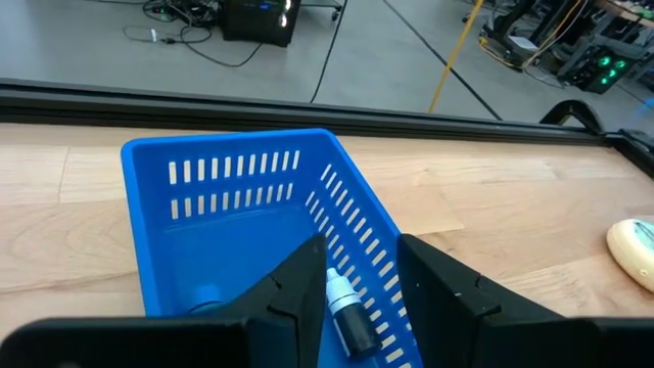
So how far away from us is pixel (394, 24) in this picture? Tell me briefly.

Roughly 3350 mm from the viewpoint.

is pixel (527, 226) nearer to camera compared to pixel (468, 101)
True or false?

True.

Which sits further from the lens, pixel (270, 258) or pixel (392, 304)? Tell me briefly.

Pixel (270, 258) is farther.

how far is it pixel (468, 101) to pixel (270, 258)
Tell me briefly.

roughly 2731 mm

Q: distance between pixel (115, 38) and pixel (394, 24)? Tell me briefly.

Approximately 2561 mm.

What is the direct line distance between pixel (527, 226) and pixel (200, 133)? Tell me briefly.

It comes to 295 mm.

Ranking pixel (200, 133) and pixel (115, 38) by distance from the camera, which comes out farther? Tell me briefly.

Pixel (115, 38) is the more distant one.

